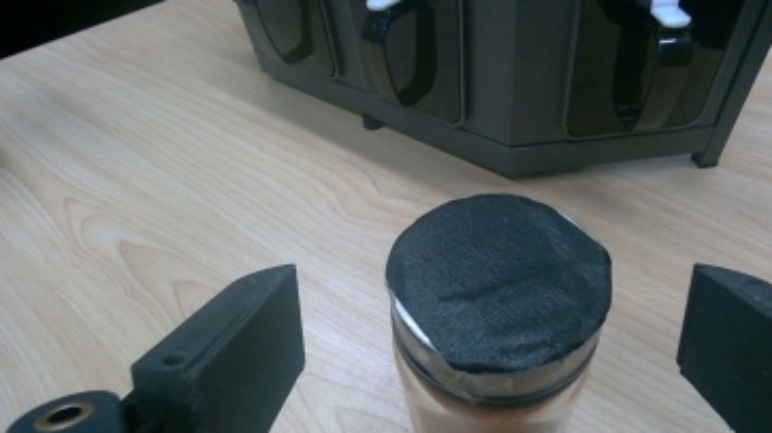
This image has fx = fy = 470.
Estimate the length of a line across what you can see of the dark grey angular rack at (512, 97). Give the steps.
Physical size ≈ 33.6 cm
Opposite edges: (295, 88), (749, 88)
Size in pixels = 749 − 295 = 454 px
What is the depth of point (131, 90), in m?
0.42
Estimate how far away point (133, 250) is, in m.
0.28
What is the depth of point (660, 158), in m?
0.32
